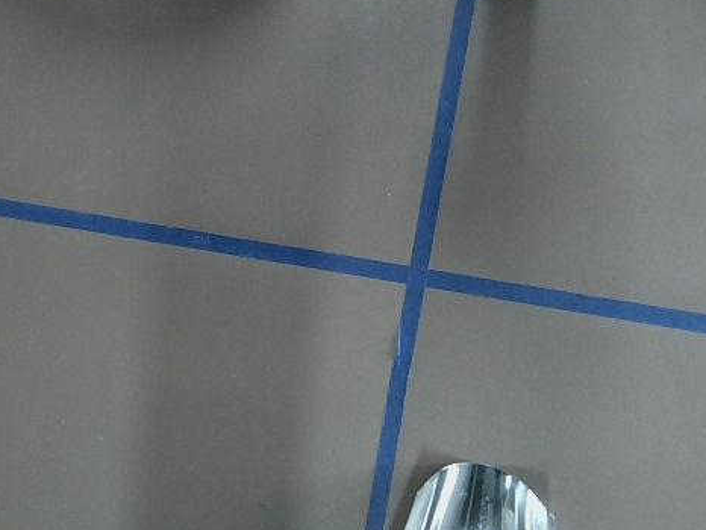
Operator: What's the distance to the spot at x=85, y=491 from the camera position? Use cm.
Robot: 39.0 centimetres
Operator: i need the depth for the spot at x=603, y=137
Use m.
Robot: 0.386 metres
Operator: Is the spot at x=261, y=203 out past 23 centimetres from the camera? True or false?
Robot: true
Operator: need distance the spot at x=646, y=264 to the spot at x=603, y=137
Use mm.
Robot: 73 millimetres
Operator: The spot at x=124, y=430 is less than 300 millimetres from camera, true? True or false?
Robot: false
